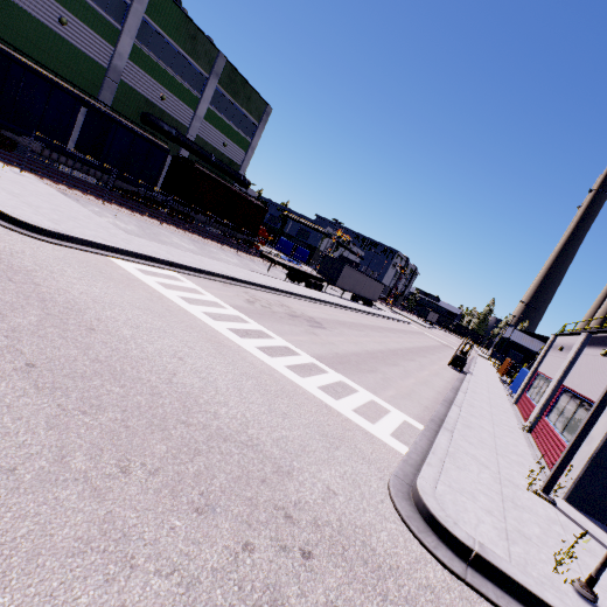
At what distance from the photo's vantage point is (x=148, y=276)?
40.2ft

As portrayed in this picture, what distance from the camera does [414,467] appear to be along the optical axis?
277 inches

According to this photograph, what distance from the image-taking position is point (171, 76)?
3257cm

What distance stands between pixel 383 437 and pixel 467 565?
11.0 ft

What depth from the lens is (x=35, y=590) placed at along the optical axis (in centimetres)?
254

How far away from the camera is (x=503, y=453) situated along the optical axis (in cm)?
1017

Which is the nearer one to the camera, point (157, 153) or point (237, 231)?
point (157, 153)

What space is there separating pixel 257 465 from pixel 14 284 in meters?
5.72

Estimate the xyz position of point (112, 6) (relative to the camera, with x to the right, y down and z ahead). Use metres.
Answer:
(-12.83, -19.98, 27.51)

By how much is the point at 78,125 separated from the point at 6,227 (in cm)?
2304

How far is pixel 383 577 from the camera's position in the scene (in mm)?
3994

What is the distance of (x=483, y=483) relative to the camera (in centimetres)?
728

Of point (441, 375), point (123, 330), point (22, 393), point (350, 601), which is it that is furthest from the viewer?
point (441, 375)

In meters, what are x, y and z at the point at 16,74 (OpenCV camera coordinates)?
(-14.58, -11.60, 20.79)

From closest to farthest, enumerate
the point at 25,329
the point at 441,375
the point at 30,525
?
the point at 30,525
the point at 25,329
the point at 441,375

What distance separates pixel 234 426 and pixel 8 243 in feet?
24.6

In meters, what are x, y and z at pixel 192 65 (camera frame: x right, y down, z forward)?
(-9.35, -20.00, 33.77)

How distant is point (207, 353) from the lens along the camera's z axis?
816 cm

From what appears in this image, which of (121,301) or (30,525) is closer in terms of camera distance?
(30,525)

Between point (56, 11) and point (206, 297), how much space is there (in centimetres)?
2453

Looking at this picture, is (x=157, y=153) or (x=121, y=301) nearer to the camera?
(x=121, y=301)

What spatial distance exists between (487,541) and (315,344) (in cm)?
909

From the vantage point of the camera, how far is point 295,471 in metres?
5.28
